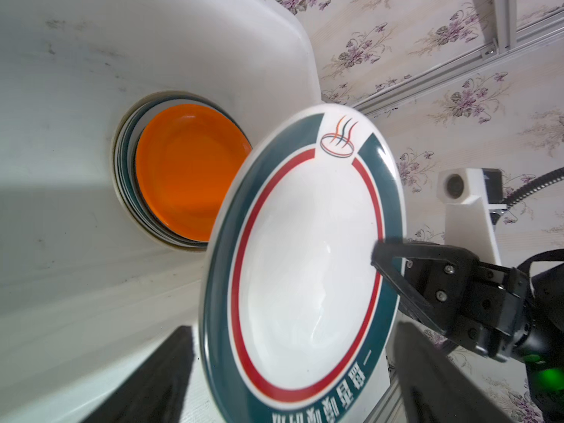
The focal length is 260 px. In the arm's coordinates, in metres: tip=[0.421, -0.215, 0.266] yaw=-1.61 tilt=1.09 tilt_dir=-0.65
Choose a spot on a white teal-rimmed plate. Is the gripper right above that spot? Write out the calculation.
White teal-rimmed plate: at (299, 304)
Going straight down, the gripper lands at: (229, 326)
Offset right in the picture ~ 0.058 m
Offset up in the picture ~ 0.006 m
Picture right, in the arm's axes = (cos(yaw), sin(yaw)) = (cos(-1.61), sin(-1.61)) = (-0.039, -0.999)
Picture up, in the arm's axes = (-sin(yaw), cos(yaw)) = (0.999, -0.039)
Move = offset right * picture right + offset up * picture up = 0.058 * (-0.039, -0.999) + 0.006 * (0.999, -0.039) = (0.004, -0.058) m
Goal = tip + move = (0.421, -0.215) + (0.004, -0.058) = (0.425, -0.273) m
Length of the move = sqrt(0.004**2 + (-0.058)**2) = 0.058 m
Lined up (within 0.02 m)? 0.058 >= 0.02, so no
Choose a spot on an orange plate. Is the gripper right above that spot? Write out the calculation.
Orange plate: at (193, 151)
Going straight down, the gripper lands at: (229, 326)
Offset right in the picture ~ 0.038 m, ignoring height (the point only appears left of the landing spot because of the viewpoint)
Offset up in the picture ~ 0.158 m
Picture right, in the arm's axes = (cos(yaw), sin(yaw)) = (cos(-1.61), sin(-1.61)) = (-0.039, -0.999)
Picture up, in the arm's axes = (-sin(yaw), cos(yaw)) = (0.999, -0.039)
Move = offset right * picture right + offset up * picture up = 0.038 * (-0.039, -0.999) + 0.158 * (0.999, -0.039) = (0.156, -0.044) m
Goal = tip + move = (0.421, -0.215) + (0.156, -0.044) = (0.577, -0.259) m
Length of the move = sqrt(0.156**2 + (-0.044)**2) = 0.162 m
Lined up (within 0.02 m)? 0.162 >= 0.02, so no
